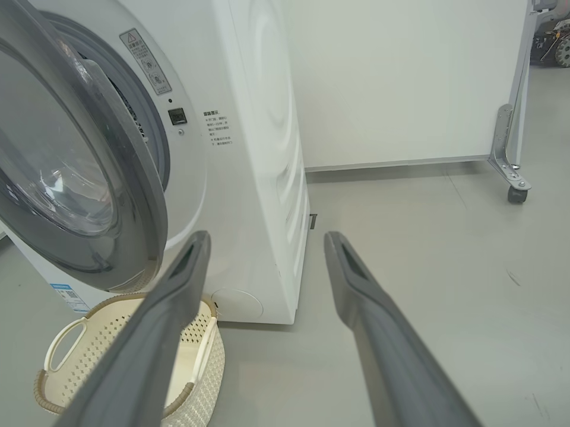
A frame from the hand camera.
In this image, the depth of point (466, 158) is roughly 0.909 m.
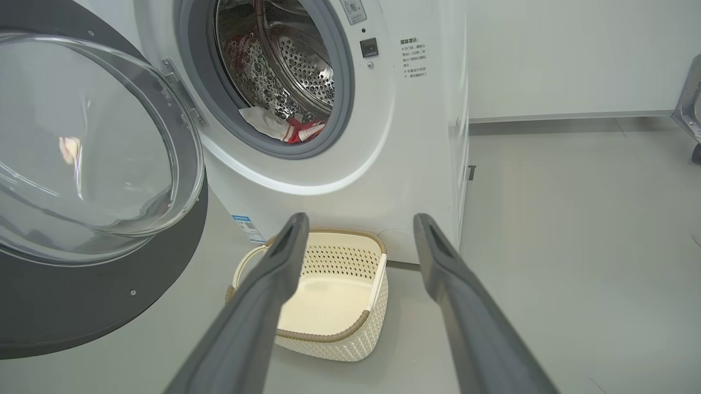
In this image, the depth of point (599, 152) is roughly 0.708 m.
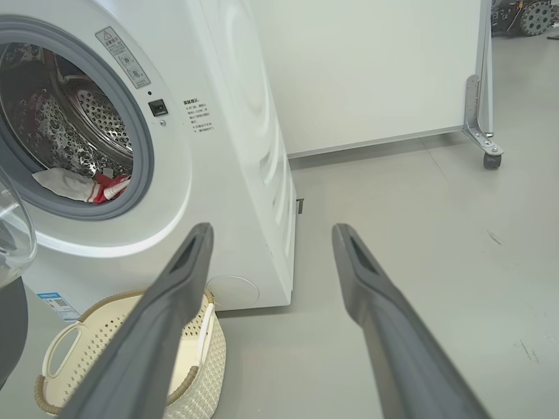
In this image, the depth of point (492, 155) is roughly 0.821 m.
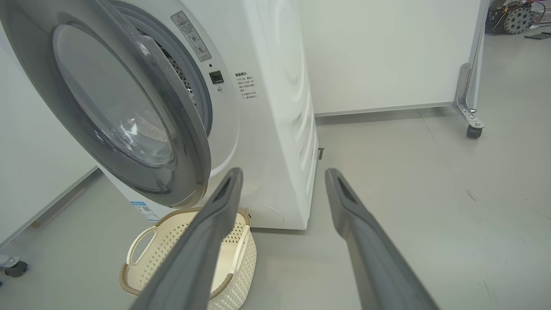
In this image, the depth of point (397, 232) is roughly 0.511 m.
